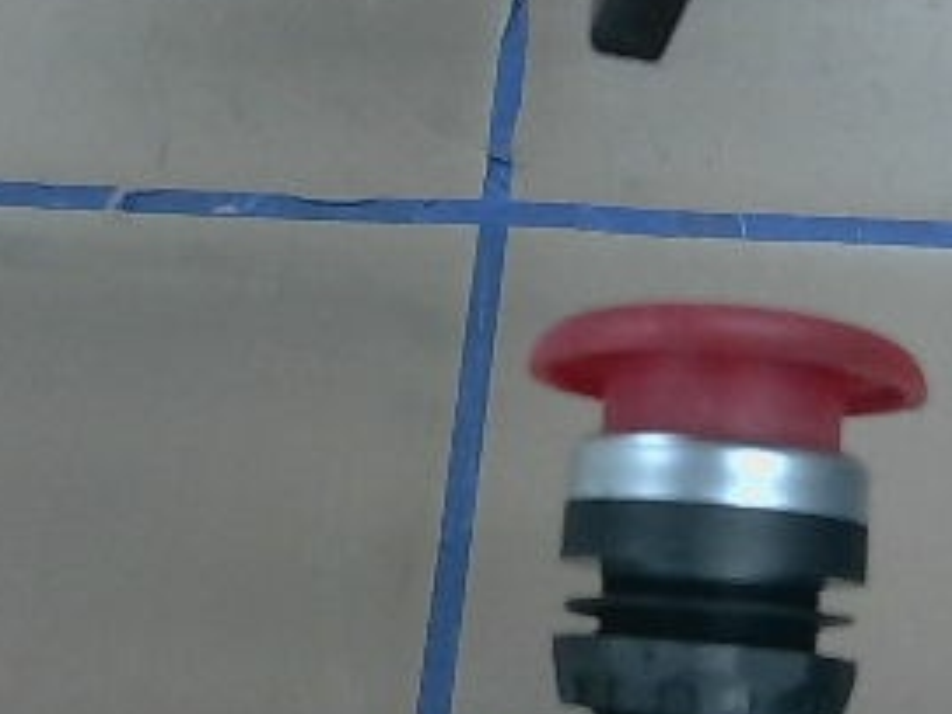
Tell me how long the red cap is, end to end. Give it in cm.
3.6
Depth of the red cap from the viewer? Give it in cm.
14.4
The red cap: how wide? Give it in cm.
1.2
